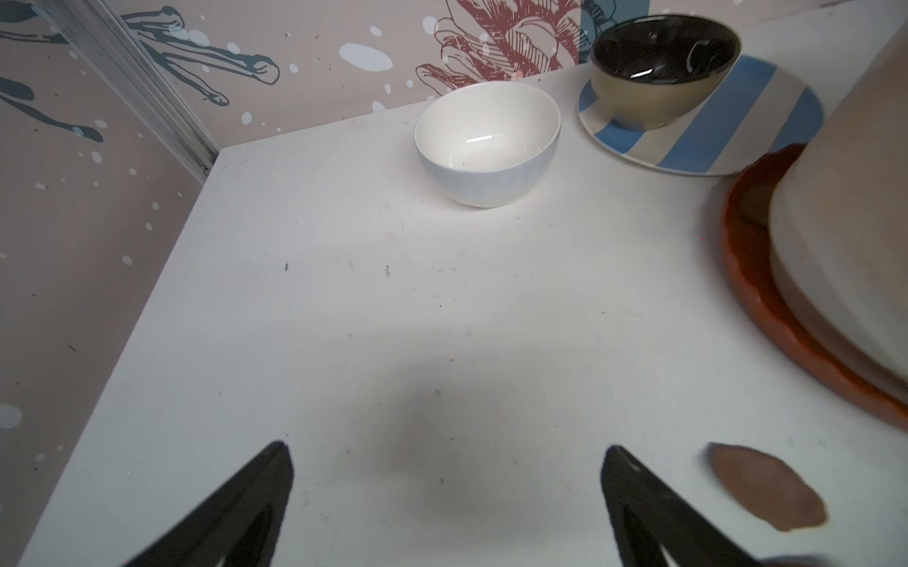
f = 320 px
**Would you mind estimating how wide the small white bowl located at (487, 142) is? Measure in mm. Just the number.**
112

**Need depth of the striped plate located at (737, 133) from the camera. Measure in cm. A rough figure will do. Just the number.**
29

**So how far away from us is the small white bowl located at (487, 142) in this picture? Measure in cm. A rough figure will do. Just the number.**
31

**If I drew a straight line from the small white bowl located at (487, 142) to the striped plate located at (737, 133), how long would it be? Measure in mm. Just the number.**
225

